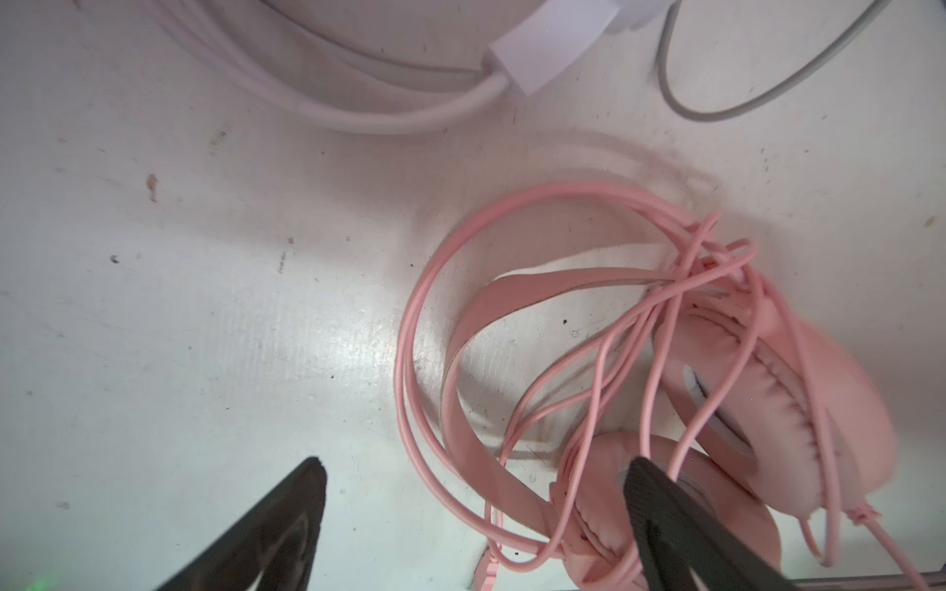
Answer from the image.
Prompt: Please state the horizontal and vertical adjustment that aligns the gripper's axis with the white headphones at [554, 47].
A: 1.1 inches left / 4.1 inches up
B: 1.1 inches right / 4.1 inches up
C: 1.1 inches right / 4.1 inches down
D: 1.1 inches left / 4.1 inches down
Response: B: 1.1 inches right / 4.1 inches up

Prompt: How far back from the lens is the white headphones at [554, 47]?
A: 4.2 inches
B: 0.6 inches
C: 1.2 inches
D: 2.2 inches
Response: A: 4.2 inches

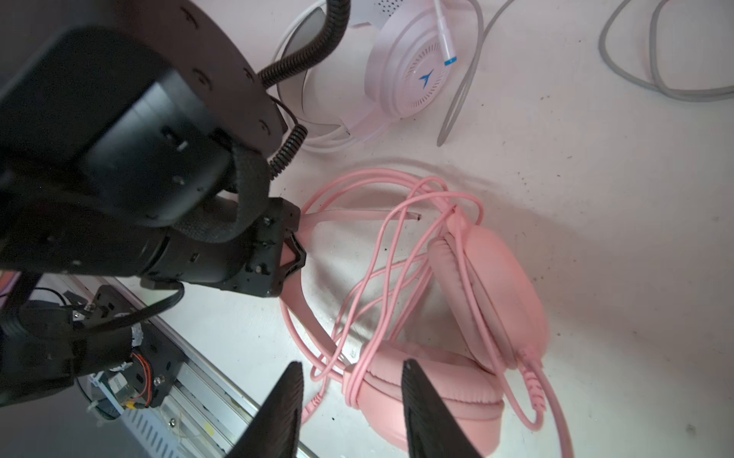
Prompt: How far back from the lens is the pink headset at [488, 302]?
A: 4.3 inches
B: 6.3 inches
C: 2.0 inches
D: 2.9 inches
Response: B: 6.3 inches

